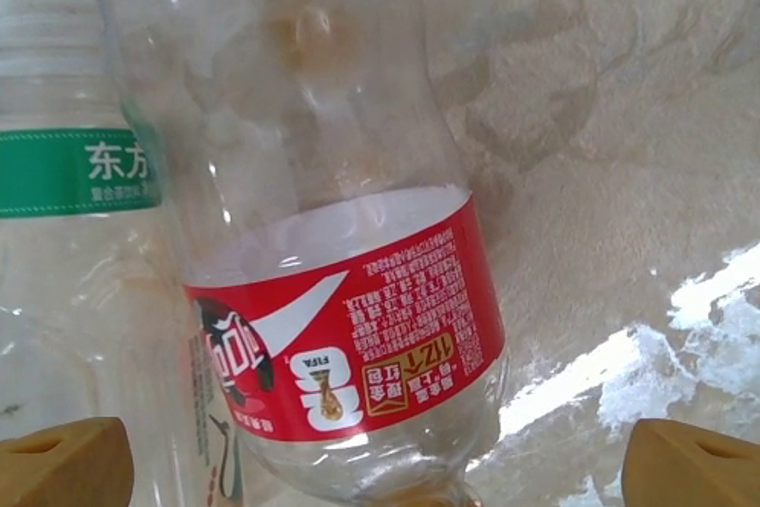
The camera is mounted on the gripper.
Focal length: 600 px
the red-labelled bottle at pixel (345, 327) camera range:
10.0cm
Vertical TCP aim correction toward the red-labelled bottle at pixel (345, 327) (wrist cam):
up
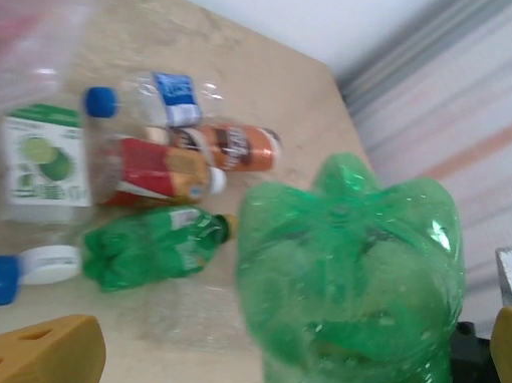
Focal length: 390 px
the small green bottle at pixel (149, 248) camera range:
32.3cm
